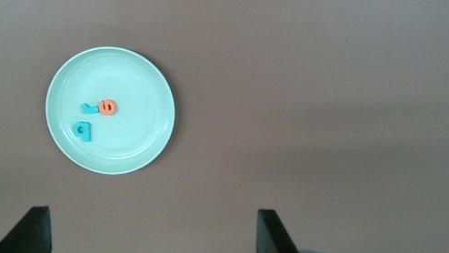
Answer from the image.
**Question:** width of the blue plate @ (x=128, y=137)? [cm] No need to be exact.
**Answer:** 20

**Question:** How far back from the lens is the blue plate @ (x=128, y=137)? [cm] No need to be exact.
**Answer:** 56

